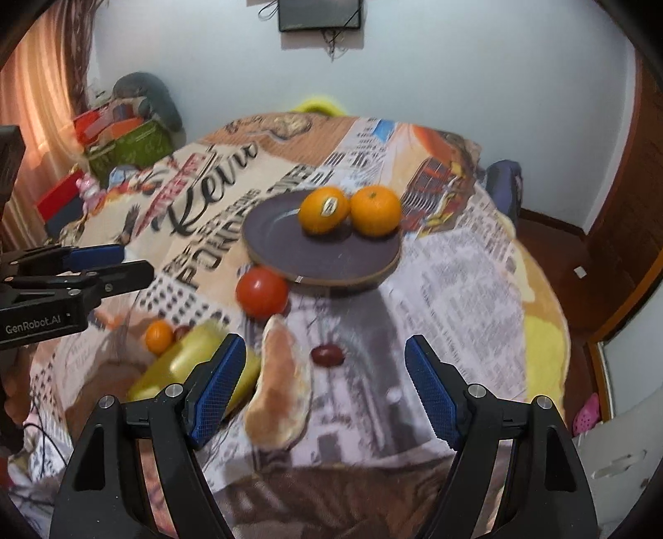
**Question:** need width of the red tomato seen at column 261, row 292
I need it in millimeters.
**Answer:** 48 millimeters

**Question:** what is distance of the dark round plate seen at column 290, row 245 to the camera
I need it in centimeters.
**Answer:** 30.0 centimeters

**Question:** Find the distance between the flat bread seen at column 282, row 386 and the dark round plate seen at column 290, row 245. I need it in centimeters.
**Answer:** 17.5 centimeters

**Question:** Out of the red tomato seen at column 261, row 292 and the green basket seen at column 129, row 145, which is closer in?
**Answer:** the red tomato

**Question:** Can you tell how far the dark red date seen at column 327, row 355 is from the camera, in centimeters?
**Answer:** 20.3 centimeters

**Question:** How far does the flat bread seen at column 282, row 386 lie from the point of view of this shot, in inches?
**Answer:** 6.6 inches

